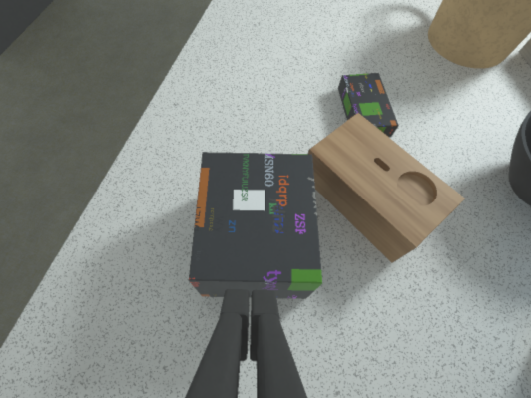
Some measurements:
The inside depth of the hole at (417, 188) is 0.5 centimeters.
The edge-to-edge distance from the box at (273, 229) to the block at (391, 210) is 1.3 centimeters.
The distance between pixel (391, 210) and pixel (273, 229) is 9.4 centimeters.
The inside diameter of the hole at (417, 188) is 3.0 centimeters.
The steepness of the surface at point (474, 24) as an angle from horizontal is 89 deg.
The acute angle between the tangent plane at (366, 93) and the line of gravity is 90 deg.
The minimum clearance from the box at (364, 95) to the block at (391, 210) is 0.6 centimeters.
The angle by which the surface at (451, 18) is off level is 88 deg.
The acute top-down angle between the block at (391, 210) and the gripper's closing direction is 48 deg.
